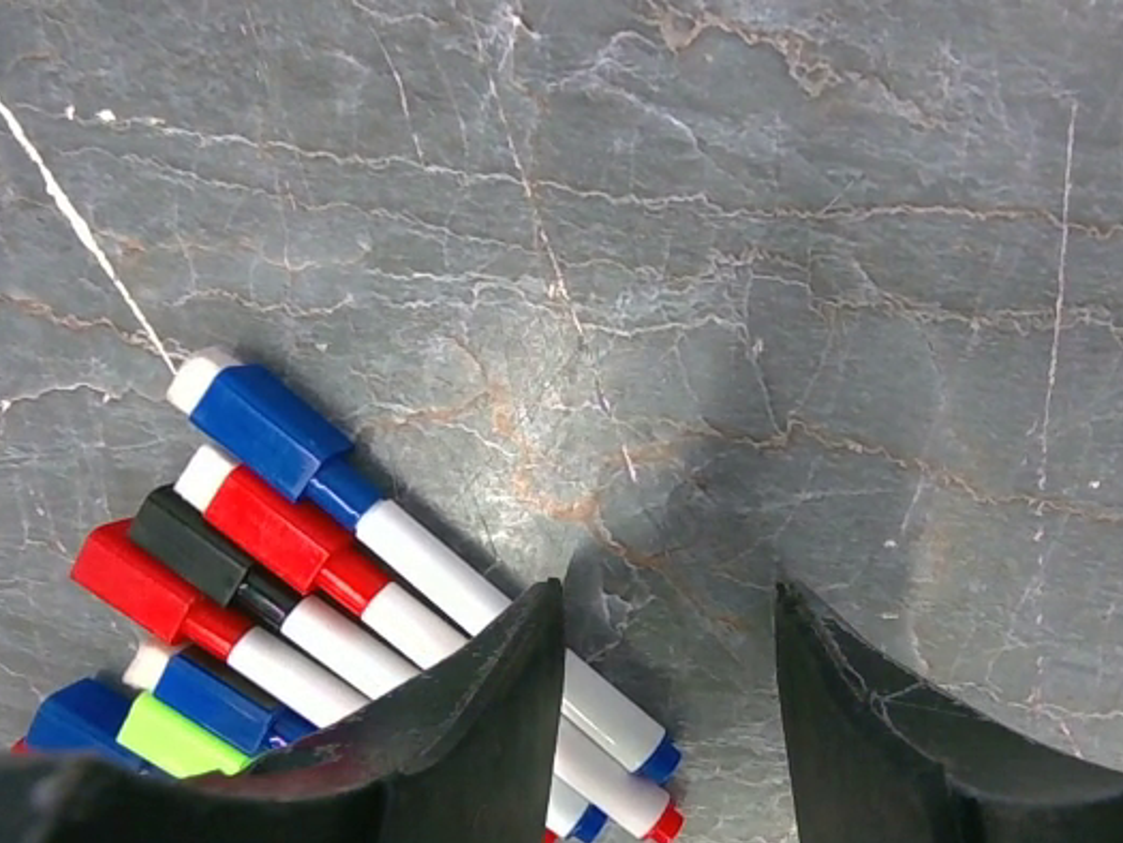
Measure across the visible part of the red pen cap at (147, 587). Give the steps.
Physical size ≈ 3.4 cm
Edge pixels: (86, 539), (228, 652)
Size in pixels = √((228 - 86)² + (652 - 539)²) = 181 px
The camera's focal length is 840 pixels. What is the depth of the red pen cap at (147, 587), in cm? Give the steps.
Distance from the camera = focal length × physical size / size in pixels = 840 × 3.4 / 181 = 15.8 cm
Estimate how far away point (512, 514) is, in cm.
15.6
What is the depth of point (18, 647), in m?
0.175
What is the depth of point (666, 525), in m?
0.153
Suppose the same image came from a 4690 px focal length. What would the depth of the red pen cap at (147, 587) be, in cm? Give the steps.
Distance from the camera = focal length × physical size / size in pixels = 4690 × 3.4 / 181 = 88.1 cm
